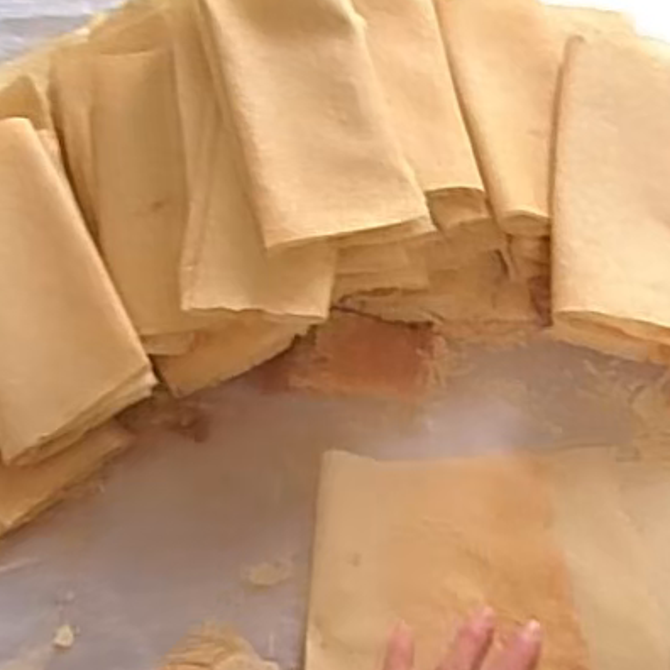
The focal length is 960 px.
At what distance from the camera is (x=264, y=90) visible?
68.2 cm

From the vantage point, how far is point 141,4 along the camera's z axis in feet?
2.66

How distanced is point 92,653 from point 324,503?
0.549 ft

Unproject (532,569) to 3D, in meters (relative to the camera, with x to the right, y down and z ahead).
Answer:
(0.127, 0.148, 0.626)

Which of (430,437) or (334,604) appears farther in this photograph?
(430,437)

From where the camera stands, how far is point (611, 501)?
0.64 metres

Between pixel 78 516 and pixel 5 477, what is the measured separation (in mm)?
54

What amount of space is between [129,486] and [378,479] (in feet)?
0.57

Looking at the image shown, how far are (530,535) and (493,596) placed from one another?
0.152 ft

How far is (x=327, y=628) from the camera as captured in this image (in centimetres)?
60.8

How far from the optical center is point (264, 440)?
69.4 centimetres

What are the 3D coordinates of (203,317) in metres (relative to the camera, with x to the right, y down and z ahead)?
(-0.091, -0.014, 0.675)

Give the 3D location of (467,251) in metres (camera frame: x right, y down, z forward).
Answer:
(0.104, -0.066, 0.736)

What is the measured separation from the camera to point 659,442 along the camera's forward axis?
667 millimetres

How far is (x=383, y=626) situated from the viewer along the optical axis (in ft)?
2.00

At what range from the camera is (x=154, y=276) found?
2.261 ft

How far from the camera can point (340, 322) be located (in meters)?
0.73

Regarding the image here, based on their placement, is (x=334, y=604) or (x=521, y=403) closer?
(x=334, y=604)

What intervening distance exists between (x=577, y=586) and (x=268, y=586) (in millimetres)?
197

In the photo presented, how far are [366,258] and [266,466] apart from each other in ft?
0.53
